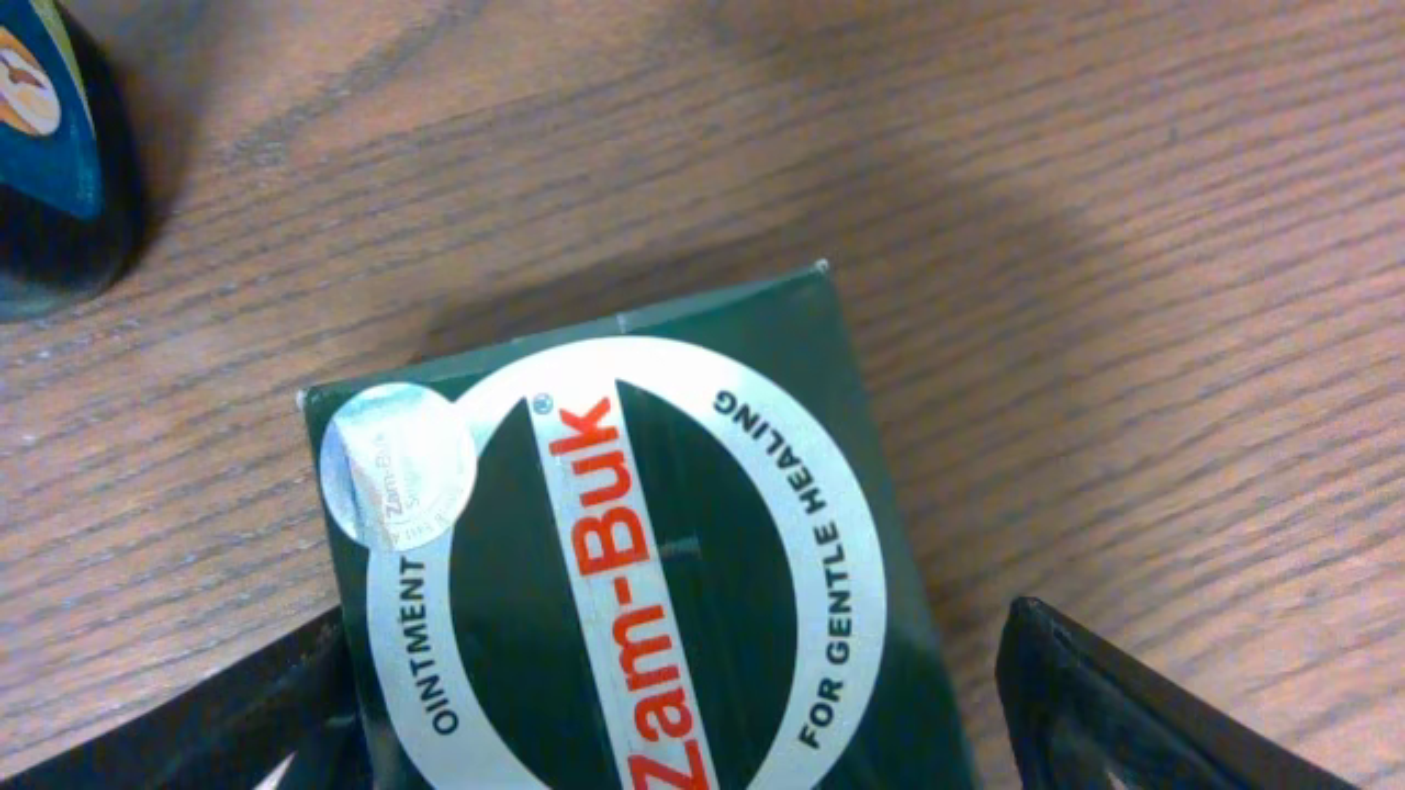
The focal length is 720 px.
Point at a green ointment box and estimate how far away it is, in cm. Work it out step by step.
Location: (631, 584)
Edges: (353, 656), (898, 525)
Span in pixels = √((898 - 353)² + (656 - 525)²) = 561 px
Real span ≈ 5.9 cm
Depth = focal length × real span / span in pixels = 720 × 5.9 / 561 = 7.6 cm
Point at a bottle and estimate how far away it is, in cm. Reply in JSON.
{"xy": [71, 178], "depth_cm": 8.8}
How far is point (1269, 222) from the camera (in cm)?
11.0
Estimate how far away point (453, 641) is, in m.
0.072
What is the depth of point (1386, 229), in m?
0.111
